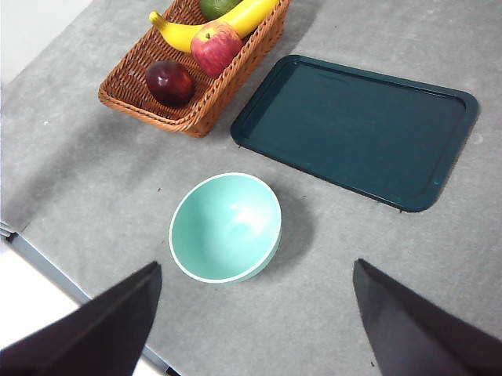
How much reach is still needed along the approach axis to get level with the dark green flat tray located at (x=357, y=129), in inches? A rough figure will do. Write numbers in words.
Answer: Thirteen inches
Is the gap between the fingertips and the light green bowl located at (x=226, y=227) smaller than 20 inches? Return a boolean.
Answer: True
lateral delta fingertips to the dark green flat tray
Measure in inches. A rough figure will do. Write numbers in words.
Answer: Five inches to the right
